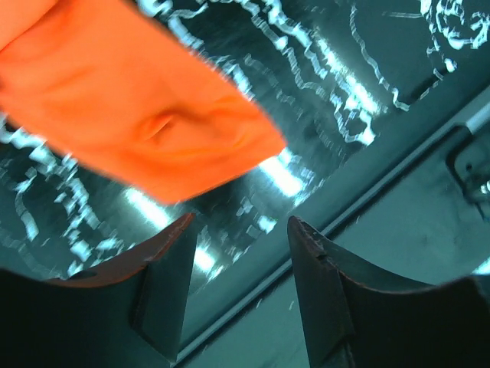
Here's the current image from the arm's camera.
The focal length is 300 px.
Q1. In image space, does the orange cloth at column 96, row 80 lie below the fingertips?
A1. no

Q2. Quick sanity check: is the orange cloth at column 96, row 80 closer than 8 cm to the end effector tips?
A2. no

